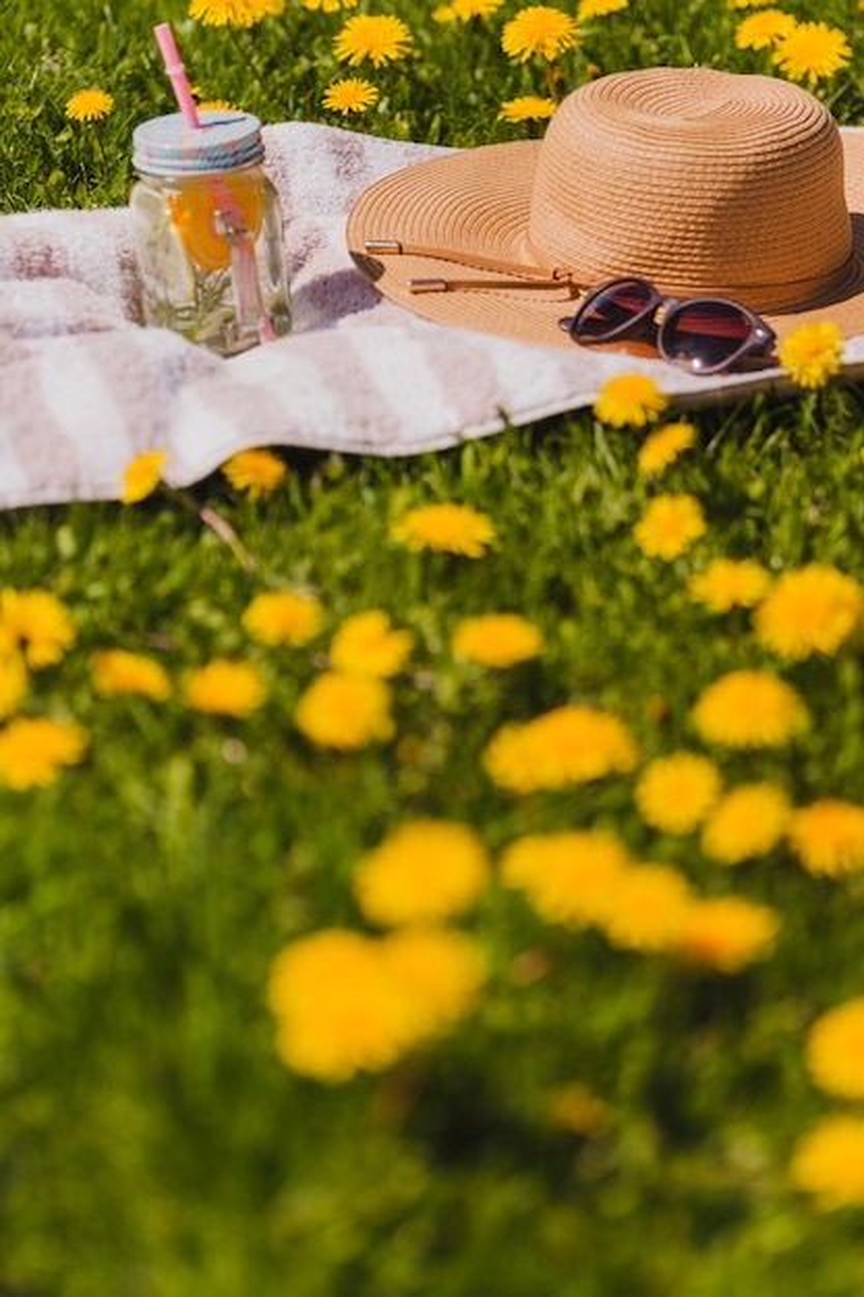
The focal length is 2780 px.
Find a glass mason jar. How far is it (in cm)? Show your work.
Position in the image: (208, 231)
Edges: (181, 114), (233, 353)
Apparent size = √((233 − 181)² + (353 − 114)²) = 245 px
Physical size ≈ 14.4 cm
Distance = focal length × physical size / apparent size = 2780 × 14.4 / 245 = 163.4 cm
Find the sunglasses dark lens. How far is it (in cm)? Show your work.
Position in the image: (705, 334)
Edges: (661, 340), (751, 328)
Apparent size = √((751 − 661)² + (340 − 328)²) = 91 px
Physical size ≈ 5.1 cm
Distance = focal length × physical size / apparent size = 2780 × 5.1 / 91 = 155.8 cm
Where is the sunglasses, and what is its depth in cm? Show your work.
Position in the image: (674, 328)
Edges: (560, 320), (773, 342)
Apparent size = √((773 − 560)² + (342 − 320)²) = 214 px
Physical size ≈ 12.2 cm
Distance = focal length × physical size / apparent size = 2780 × 12.2 / 214 = 158.5 cm
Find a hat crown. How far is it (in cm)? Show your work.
Position in the image: (697, 185)
Edges: (539, 164), (846, 206)
Apparent size = √((846 − 539)² + (206 − 164)²) = 310 px
Physical size ≈ 18.1 cm
Distance = focal length × physical size / apparent size = 2780 × 18.1 / 310 = 162.3 cm
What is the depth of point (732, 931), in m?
1.152
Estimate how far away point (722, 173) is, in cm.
159.8
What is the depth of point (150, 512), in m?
1.475
